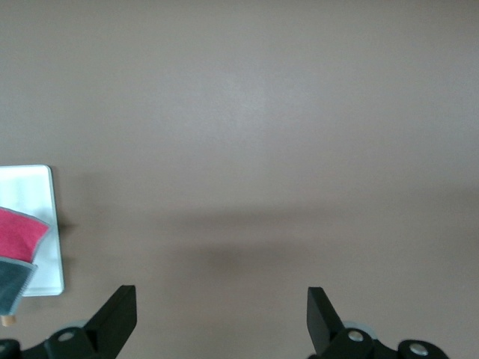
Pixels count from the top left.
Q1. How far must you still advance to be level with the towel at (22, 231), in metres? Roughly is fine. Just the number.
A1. 0.28

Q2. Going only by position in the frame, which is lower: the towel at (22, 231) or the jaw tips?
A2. the jaw tips

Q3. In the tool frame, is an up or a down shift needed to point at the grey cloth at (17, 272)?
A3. down

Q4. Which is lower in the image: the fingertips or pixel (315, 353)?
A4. pixel (315, 353)

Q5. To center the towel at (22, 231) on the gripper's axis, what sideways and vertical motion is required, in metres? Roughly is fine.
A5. left 0.33, then down 0.04

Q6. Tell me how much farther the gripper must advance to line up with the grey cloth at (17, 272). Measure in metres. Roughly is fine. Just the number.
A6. 0.26

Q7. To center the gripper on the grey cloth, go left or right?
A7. left

